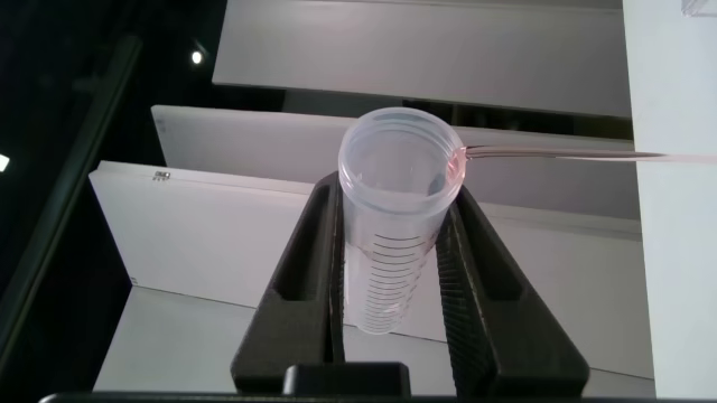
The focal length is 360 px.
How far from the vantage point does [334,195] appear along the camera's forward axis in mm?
109

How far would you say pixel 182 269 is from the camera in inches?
42.64

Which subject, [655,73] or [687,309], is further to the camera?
[655,73]

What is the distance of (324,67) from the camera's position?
1.461 metres

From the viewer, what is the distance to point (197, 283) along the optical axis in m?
1.101

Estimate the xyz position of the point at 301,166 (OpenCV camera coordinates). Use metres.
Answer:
(-0.156, -0.106, 1.134)

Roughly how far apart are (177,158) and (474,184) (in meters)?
0.960

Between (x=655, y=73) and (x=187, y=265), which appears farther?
(x=187, y=265)

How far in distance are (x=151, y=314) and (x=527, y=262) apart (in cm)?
110.2

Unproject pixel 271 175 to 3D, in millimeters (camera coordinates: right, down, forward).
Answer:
(-259, -81, 1172)

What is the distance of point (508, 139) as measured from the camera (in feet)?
3.186

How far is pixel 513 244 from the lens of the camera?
2.625 ft

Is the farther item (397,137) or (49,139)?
(49,139)

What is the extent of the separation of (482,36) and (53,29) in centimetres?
246.7

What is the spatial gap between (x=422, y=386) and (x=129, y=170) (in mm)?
969

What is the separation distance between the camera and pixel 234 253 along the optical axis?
3.286 ft

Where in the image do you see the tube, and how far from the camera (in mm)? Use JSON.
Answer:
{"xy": [394, 213], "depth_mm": 95}

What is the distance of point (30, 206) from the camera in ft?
7.669
